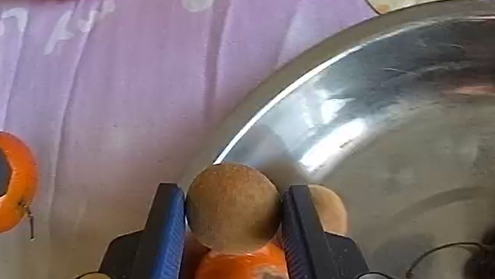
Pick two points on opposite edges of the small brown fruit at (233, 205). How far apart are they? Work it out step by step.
True span ~ 2.4 cm
Edge pixels: (233, 163), (233, 253)
Span in the image = 253 - 163 = 90 px
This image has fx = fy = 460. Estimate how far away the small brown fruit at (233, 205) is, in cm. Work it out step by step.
Depth = focal length * true span / span in the image = 460 * 2.4 / 90 = 12.3 cm
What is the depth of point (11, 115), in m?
0.220
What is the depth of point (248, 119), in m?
0.152
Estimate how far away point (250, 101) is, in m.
0.153
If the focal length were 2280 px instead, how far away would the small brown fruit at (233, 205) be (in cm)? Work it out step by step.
Depth = focal length * true span / span in the image = 2280 * 2.4 / 90 = 60.8 cm
